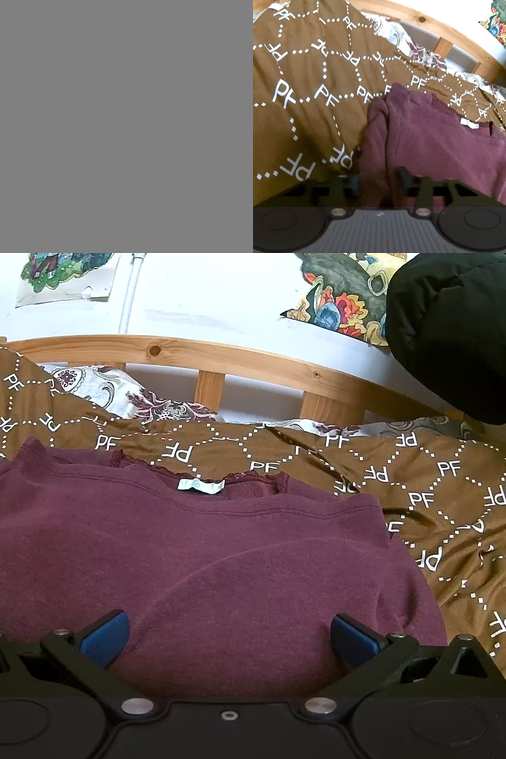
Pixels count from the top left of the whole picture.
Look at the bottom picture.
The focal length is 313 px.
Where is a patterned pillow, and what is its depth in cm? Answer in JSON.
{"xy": [109, 391], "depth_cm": 45.0}
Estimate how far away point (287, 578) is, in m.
0.161
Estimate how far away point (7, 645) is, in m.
0.070
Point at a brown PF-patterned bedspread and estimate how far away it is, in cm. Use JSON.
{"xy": [435, 504], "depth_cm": 29.2}
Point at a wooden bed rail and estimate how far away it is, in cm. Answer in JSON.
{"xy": [185, 353], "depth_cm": 46.6}
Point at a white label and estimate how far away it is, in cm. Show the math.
Pixel: (200, 487)
Edges: (178, 483), (223, 488)
Size in pixels = √((223 − 178)² + (488 − 483)²) = 45 px
True size ≈ 4.8 cm
Distance = focal length × true size ÷ size in pixels = 313 × 4.8 ÷ 45 = 33.4 cm
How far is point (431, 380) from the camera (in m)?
0.297
